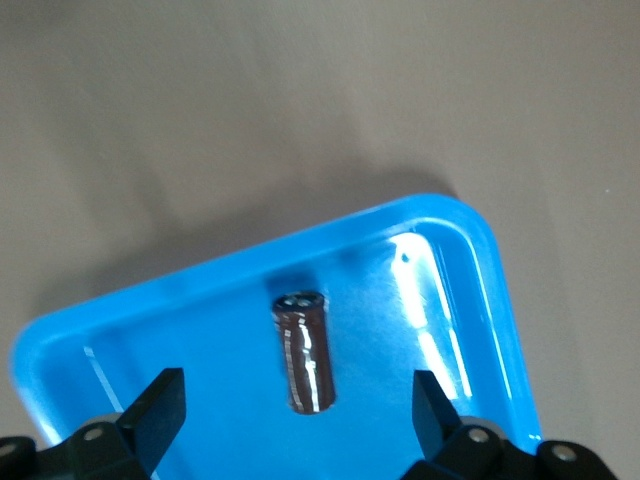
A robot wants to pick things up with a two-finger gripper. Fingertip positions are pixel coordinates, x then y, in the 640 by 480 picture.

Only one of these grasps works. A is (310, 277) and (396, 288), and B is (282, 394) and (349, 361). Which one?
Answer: B

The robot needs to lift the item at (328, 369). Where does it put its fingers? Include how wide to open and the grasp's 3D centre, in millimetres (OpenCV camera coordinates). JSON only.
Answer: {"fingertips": [[267, 348], [349, 340]], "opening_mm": 48, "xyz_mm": [-9, 58, 224]}

